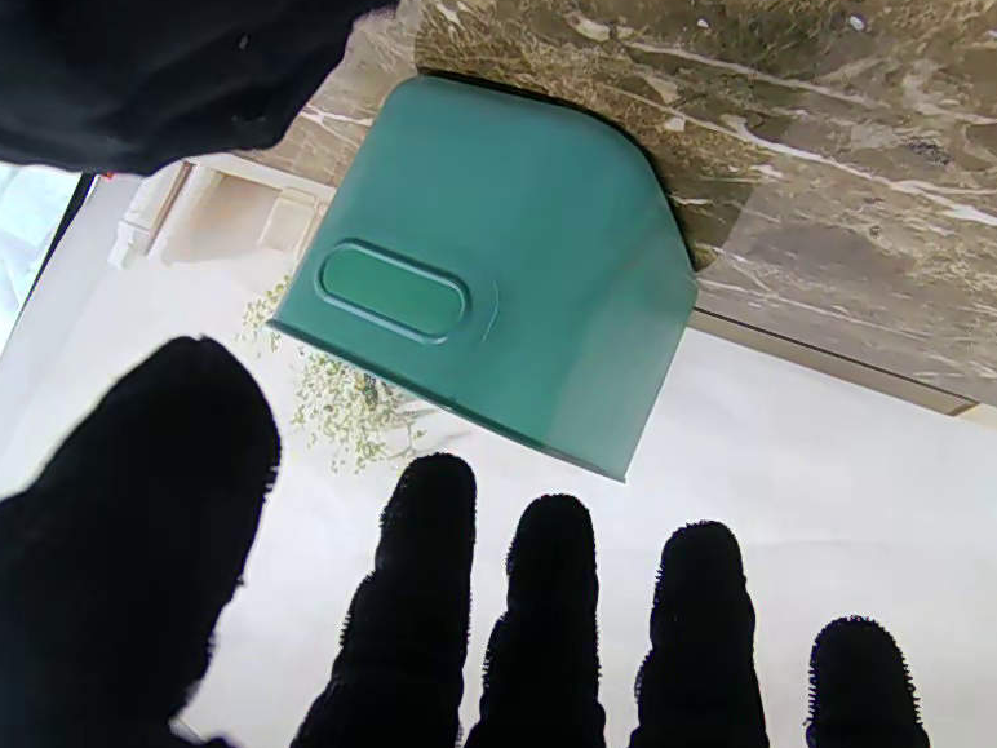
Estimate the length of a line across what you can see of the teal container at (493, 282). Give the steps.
Real span ≈ 14.3 cm
Edge pixels: (443, 407), (578, 112)
Apparent span = √((578 - 443)² + (407 - 112)²) = 324 px
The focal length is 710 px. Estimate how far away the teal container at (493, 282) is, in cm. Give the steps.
Distance from the camera = focal length × real span / apparent span = 710 × 14.3 / 324 = 31.3 cm
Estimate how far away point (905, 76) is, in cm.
20.3
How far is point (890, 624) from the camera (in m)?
0.54
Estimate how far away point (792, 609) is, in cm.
56.9
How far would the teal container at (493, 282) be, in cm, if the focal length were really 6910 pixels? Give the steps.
Distance from the camera = focal length × real span / apparent span = 6910 × 14.3 / 324 = 305.0 cm
